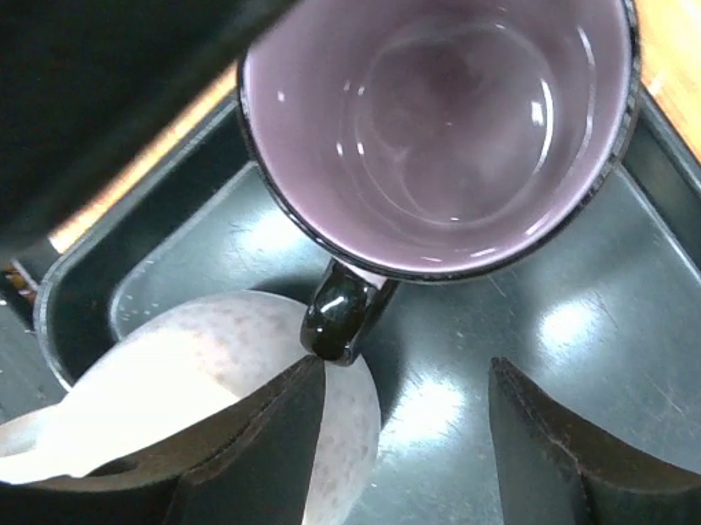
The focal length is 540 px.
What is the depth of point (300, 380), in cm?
12.4
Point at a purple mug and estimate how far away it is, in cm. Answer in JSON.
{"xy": [436, 118], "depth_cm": 19.0}
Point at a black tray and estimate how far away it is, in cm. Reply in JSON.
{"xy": [653, 318], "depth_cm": 20.5}
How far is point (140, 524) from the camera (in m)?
0.054
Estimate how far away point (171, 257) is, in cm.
22.4
